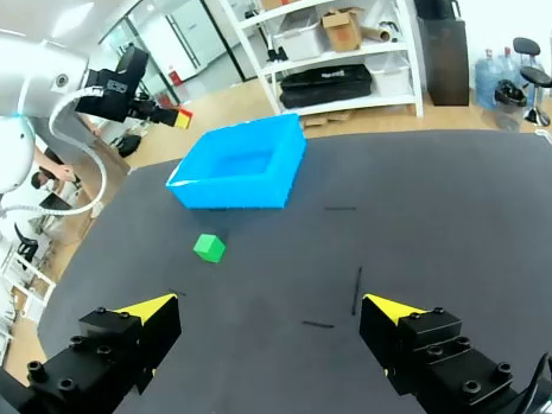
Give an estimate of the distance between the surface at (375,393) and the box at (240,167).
Roughly 17.7 inches.

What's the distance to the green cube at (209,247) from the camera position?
About 13.8 inches.

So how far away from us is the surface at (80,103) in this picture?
I'd say 9.0 inches.

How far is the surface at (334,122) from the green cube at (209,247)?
Approximately 68.9 inches.

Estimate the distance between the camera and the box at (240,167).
19.9 inches from the camera.

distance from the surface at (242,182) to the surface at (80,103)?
Around 10.3 inches.

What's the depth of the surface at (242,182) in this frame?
14.2 inches or so.

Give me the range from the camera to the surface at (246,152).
Roughly 20.7 inches.

